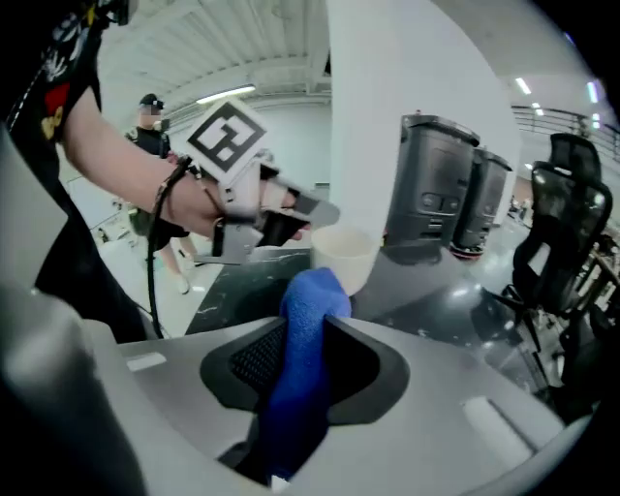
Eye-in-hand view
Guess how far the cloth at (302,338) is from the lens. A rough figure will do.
approximately 88 millimeters

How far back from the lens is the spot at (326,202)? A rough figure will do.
approximately 164 millimeters

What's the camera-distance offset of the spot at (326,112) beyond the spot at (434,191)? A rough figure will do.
approximately 2215 millimeters

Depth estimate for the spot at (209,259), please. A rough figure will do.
approximately 135 millimeters

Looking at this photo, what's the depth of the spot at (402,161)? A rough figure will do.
approximately 718 millimeters

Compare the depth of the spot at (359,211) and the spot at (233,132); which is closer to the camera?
the spot at (233,132)

